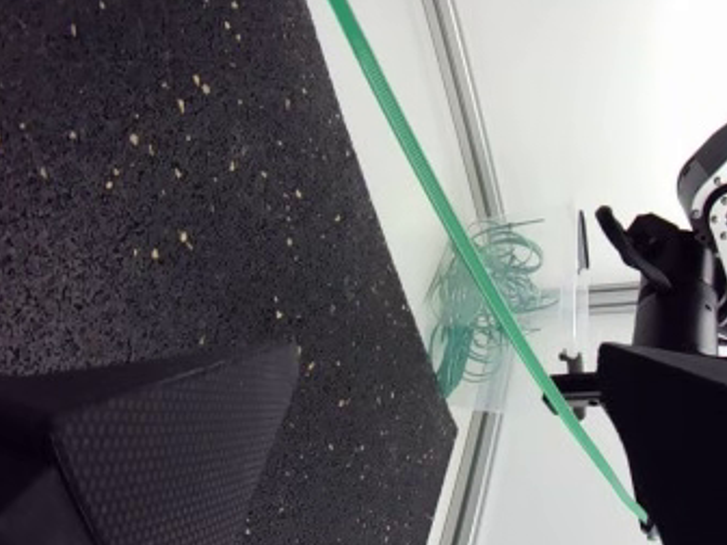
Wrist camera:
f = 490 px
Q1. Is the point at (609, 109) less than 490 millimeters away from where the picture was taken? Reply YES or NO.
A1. NO.

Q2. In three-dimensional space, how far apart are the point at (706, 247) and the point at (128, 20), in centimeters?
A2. 37.0

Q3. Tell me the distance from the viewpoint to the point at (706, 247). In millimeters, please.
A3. 267

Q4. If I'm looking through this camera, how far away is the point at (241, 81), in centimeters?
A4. 28.5

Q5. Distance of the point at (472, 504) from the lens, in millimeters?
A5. 603

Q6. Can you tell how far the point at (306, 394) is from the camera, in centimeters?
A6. 33.6

